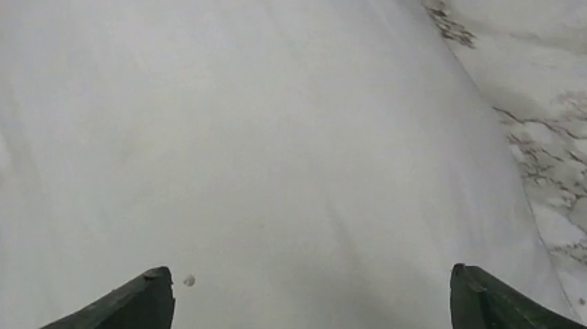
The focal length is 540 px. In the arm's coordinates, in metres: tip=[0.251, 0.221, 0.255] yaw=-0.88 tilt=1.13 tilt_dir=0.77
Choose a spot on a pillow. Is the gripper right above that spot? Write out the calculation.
Pillow: at (303, 151)
Spot straight below the gripper: (346, 297)
Gap right in the image ≈ -0.015 m
Gap up in the image ≈ 0.058 m
Image right, in the arm's axes = (cos(yaw), sin(yaw)) = (cos(-0.88), sin(-0.88)) = (0.637, -0.771)
Image up, in the arm's axes = (-sin(yaw), cos(yaw)) = (0.771, 0.637)
Move = gap right × image right + gap up × image up = -0.015 × (0.637, -0.771) + 0.058 × (0.771, 0.637) = (0.035, 0.049) m
Target = tip + move = (0.251, 0.221) + (0.035, 0.049) = (0.286, 0.270) m
Length of the move = √(0.035² + 0.049²) = 0.060 m
Lined up (within 0.02 m)? 0.060 ≥ 0.02, so no
